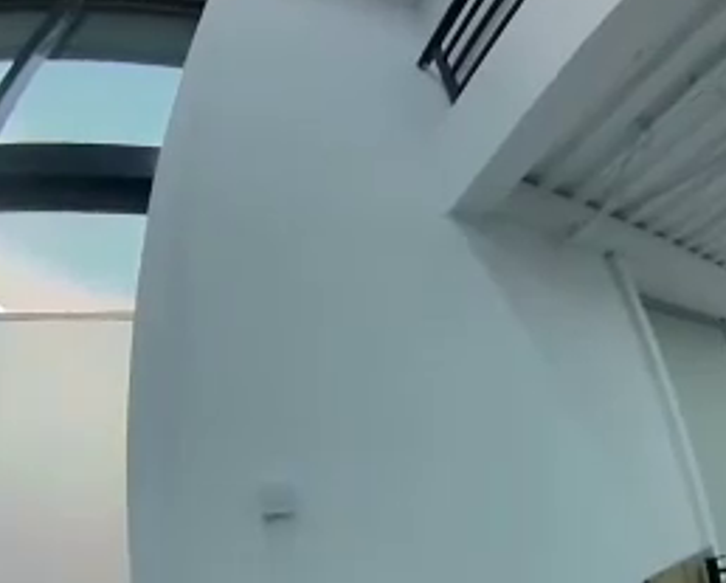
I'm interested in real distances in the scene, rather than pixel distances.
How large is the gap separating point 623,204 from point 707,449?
1687 millimetres

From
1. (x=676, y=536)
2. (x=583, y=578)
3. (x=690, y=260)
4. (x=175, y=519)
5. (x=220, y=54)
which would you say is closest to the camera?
(x=175, y=519)

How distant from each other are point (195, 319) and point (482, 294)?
1093 mm

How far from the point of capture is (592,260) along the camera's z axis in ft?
7.37

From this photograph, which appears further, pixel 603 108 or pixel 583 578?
pixel 603 108

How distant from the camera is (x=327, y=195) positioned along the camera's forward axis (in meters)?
1.72

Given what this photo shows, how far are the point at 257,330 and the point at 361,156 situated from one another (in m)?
1.01

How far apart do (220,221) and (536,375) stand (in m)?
1.30

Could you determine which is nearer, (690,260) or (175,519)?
(175,519)

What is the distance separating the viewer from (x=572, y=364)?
170.7 cm

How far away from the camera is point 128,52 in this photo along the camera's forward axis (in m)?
2.38

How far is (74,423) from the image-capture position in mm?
1232

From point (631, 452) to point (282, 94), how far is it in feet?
7.46

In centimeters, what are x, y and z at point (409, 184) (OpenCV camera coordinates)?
(20.0, -48.3, 194.4)

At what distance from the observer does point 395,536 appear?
41.49 inches

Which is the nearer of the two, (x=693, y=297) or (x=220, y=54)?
(x=220, y=54)

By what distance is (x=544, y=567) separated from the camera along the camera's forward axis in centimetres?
112.4

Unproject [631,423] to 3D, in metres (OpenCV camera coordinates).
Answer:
(1.241, 0.562, 1.657)

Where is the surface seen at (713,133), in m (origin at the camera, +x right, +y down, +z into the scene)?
(1.749, -0.934, 1.814)

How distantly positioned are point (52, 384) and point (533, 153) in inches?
76.87

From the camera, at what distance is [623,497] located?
1406mm

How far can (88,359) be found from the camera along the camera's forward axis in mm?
1369

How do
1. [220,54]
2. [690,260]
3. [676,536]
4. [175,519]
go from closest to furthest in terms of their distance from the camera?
[175,519], [676,536], [220,54], [690,260]
